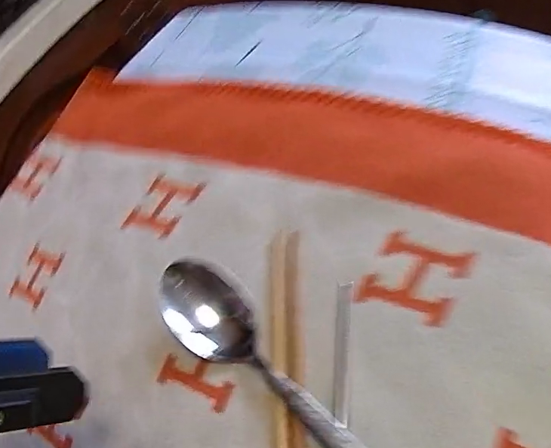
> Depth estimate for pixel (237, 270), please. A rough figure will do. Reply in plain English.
From where the picture was taken, pixel (237, 270) is about 26 cm away.
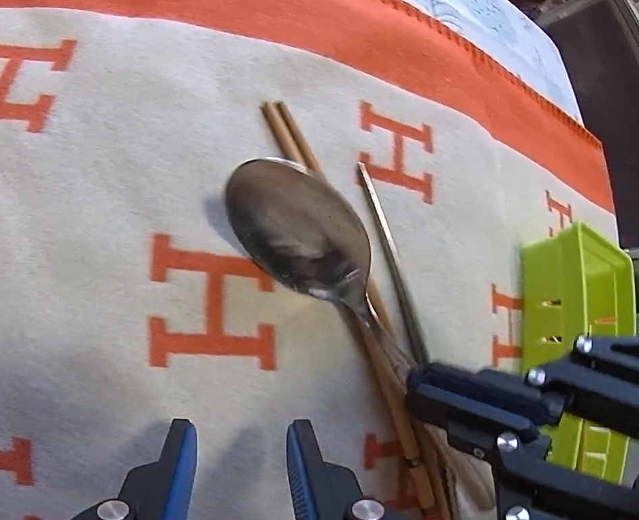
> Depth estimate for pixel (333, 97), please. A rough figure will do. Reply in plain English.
From where the picture was taken, pixel (333, 97) is about 18 cm away.
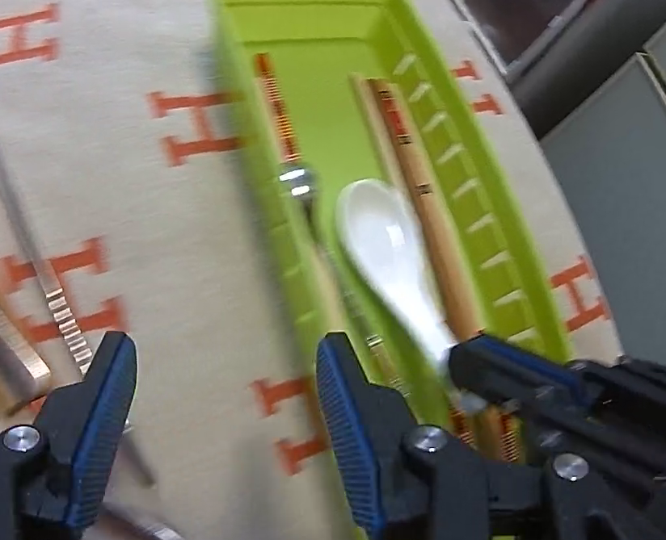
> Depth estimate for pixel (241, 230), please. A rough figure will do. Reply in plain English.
From where the picture was taken, pixel (241, 230) is about 22 cm away.
